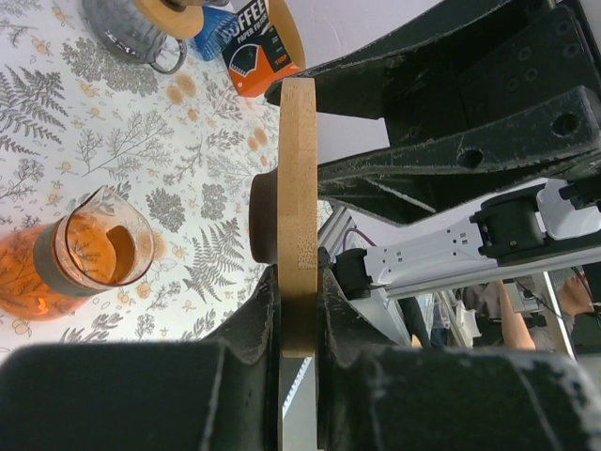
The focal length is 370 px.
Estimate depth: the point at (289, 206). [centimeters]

about 10.9 cm

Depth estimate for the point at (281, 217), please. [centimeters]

about 10.9 cm

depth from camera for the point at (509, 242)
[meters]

about 0.494 m

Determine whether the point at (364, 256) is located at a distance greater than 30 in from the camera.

no

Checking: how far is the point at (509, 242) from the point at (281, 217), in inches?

about 18.8 in

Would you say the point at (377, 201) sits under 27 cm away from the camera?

yes

